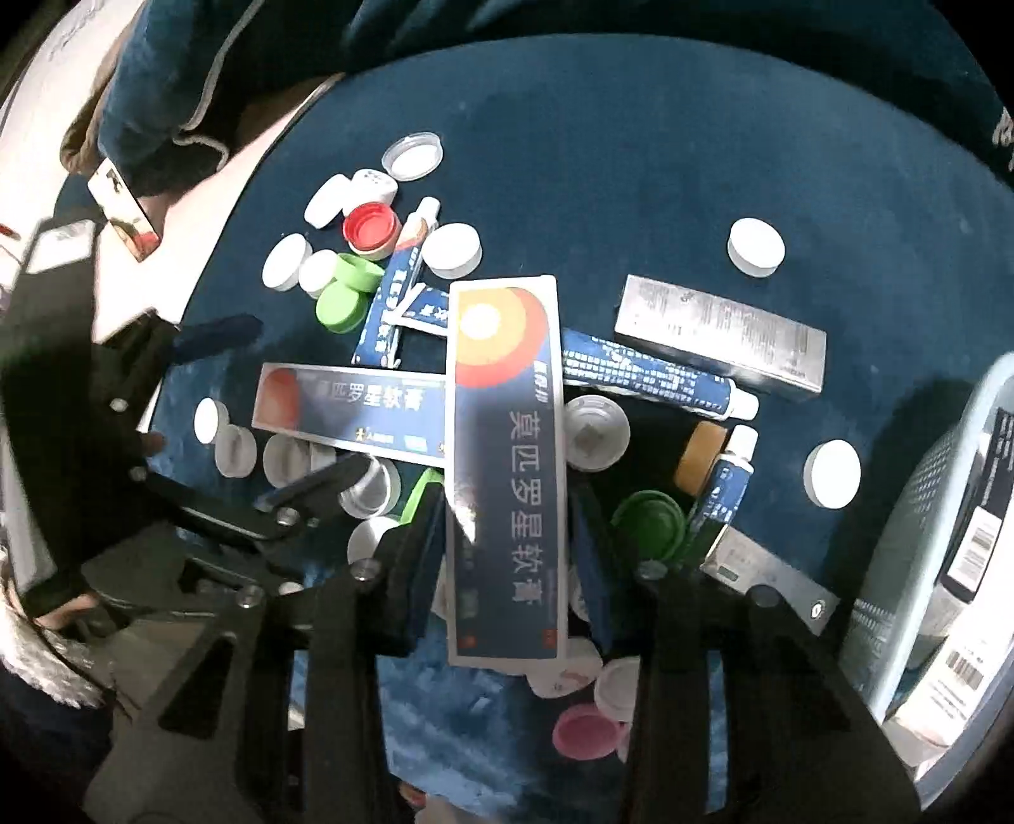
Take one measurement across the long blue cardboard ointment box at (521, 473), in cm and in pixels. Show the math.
True size ~ 3.8 cm
Edge pixels: (445, 474), (565, 473)
Size in pixels = sqrt((565 - 445)**2 + (474 - 473)**2) = 120 px
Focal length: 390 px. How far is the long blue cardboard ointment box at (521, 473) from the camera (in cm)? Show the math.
Depth = focal length * true size / size in pixels = 390 * 3.8 / 120 = 12.3 cm
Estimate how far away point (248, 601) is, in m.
0.064
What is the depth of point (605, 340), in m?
0.167
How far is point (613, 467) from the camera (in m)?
0.171
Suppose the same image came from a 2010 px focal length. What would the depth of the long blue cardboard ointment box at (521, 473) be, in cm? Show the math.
Depth = focal length * true size / size in pixels = 2010 * 3.8 / 120 = 63.6 cm
